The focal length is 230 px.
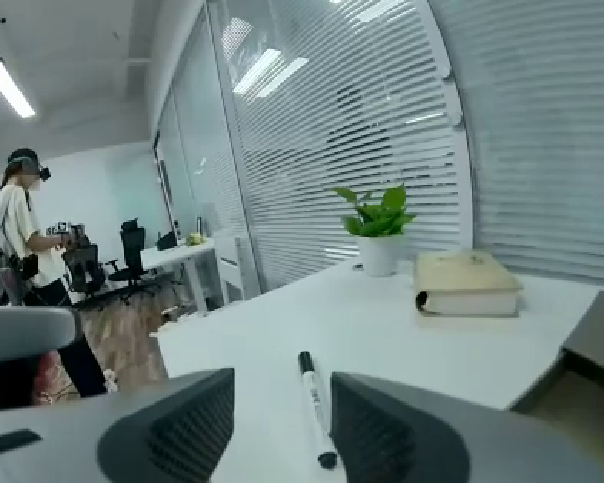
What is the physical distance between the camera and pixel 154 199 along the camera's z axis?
3.34m

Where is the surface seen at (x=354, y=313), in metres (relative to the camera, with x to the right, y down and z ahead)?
(0.090, 0.120, 0.379)

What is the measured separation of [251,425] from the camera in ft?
0.60

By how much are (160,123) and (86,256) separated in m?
2.02

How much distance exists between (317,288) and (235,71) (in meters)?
1.18

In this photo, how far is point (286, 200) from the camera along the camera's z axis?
0.99 m

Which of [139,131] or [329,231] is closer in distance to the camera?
[329,231]

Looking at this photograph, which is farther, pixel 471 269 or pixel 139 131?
pixel 139 131

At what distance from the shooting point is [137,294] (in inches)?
119.45

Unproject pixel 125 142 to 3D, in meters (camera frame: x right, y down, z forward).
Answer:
(-2.782, -1.650, 3.014)

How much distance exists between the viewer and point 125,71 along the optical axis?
2320 millimetres

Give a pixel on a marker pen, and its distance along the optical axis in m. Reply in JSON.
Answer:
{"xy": [314, 411], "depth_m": 0.190}

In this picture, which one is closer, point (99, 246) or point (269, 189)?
point (269, 189)

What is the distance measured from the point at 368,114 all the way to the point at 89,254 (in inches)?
141.21

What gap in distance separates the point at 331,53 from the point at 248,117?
22.12 inches

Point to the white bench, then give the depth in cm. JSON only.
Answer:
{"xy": [420, 345], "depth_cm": 26.7}

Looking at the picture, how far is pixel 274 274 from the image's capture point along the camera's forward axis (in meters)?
1.24

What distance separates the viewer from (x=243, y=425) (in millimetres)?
184

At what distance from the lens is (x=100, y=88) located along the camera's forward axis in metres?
2.48
